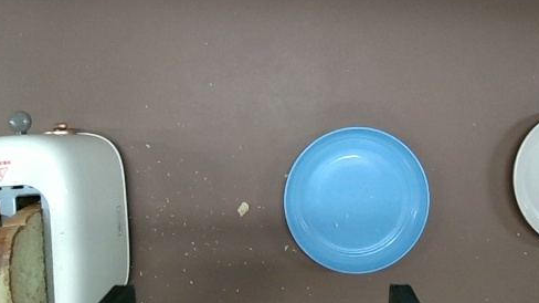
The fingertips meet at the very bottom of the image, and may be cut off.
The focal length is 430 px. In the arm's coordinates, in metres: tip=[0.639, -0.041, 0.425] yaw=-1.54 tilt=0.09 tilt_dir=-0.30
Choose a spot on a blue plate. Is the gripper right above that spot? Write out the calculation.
Blue plate: pixel (356, 198)
Spot straight below the gripper: (275, 175)
Gap right in the image ≈ 0.111 m
Gap up in the image ≈ -0.034 m
Image right, in the arm's axes = (cos(yaw), sin(yaw)) = (cos(-1.54), sin(-1.54)) = (0.031, -1.000)
Image up, in the arm's axes = (-sin(yaw), cos(yaw)) = (1.000, 0.031)
Move = gap right × image right + gap up × image up = 0.111 × (0.031, -1.000) + (-0.034) × (1.000, 0.031) = (-0.031, -0.112) m
Goal = tip + move = (0.639, -0.041) + (-0.031, -0.112) = (0.608, -0.153) m
Distance to move = √((-0.031)² + (-0.112)²) = 0.116 m
Lined up (within 0.02 m)? 0.116 ≥ 0.02, so no
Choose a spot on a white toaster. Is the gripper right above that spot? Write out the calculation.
White toaster: pixel (77, 194)
Spot straight below the gripper: (275, 175)
Gap right in the image ≈ -0.206 m
Gap up in the image ≈ -0.001 m
Image right, in the arm's axes = (cos(yaw), sin(yaw)) = (cos(-1.54), sin(-1.54)) = (0.031, -1.000)
Image up, in the arm's axes = (-sin(yaw), cos(yaw)) = (1.000, 0.031)
Move = gap right × image right + gap up × image up = -0.206 × (0.031, -1.000) + (-0.001) × (1.000, 0.031) = (-0.007, 0.206) m
Goal = tip + move = (0.639, -0.041) + (-0.007, 0.206) = (0.632, 0.165) m
Distance to move = √((-0.007)² + 0.206²) = 0.206 m
Lined up (within 0.02 m)? 0.206 ≥ 0.02, so no
